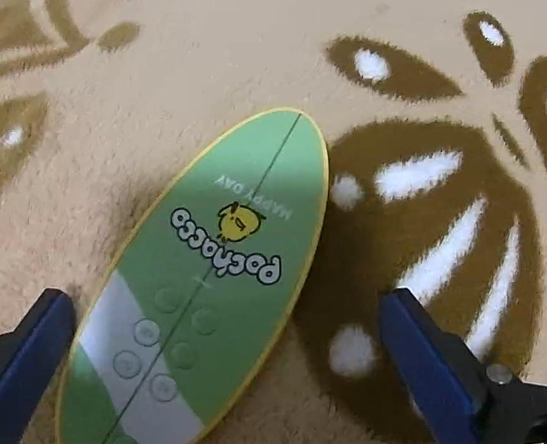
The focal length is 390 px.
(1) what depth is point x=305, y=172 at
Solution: Maybe 131 millimeters.
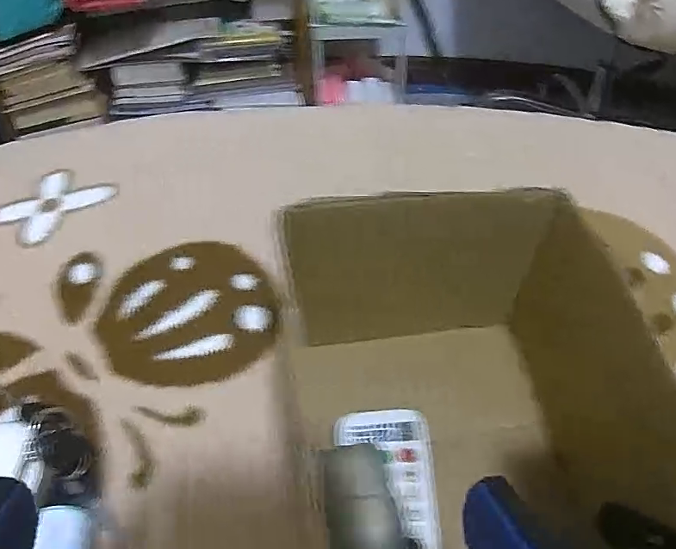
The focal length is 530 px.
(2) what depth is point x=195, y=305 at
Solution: Maybe 328 millimeters.
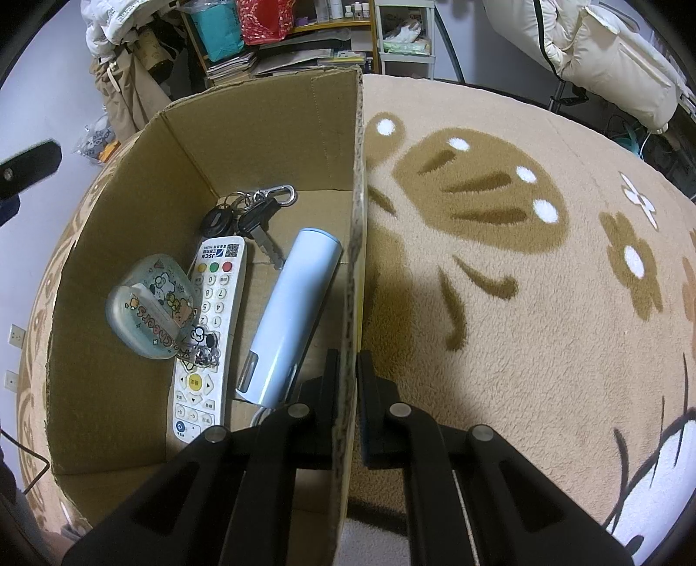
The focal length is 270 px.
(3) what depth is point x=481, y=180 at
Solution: Maybe 204 millimeters.
